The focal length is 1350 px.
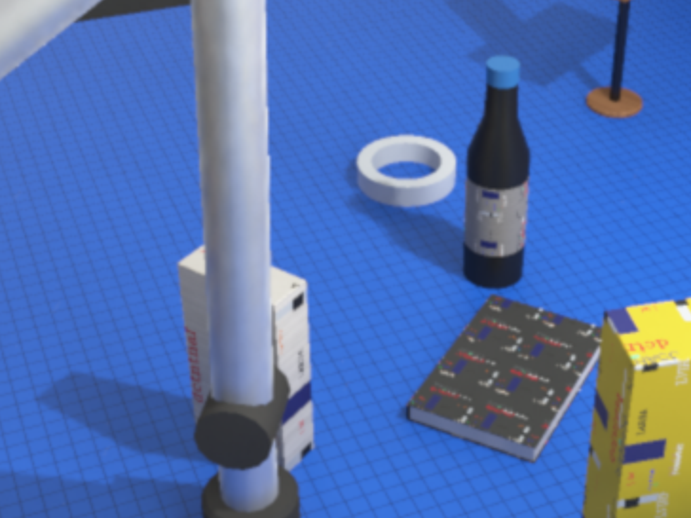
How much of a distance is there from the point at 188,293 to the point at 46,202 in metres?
0.434

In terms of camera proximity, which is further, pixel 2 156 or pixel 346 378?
pixel 2 156

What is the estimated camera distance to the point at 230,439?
38.74 inches

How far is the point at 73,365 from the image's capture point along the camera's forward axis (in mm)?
1239

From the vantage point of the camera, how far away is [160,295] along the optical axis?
1319 mm

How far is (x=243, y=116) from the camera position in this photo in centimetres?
83.9

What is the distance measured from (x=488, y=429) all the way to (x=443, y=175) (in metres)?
0.387

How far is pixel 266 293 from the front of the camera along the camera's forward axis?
933mm

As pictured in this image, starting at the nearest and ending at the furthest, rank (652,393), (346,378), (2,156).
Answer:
(652,393) < (346,378) < (2,156)

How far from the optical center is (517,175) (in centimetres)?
124.0

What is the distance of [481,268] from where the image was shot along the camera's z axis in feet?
4.270

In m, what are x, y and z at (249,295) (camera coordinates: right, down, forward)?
(-0.063, 0.024, 0.920)

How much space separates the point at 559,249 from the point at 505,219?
12.3 cm

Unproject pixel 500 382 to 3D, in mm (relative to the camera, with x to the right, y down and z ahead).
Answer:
(134, 107, 1174)

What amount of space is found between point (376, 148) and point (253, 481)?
1.809 ft

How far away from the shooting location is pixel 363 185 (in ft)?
4.760
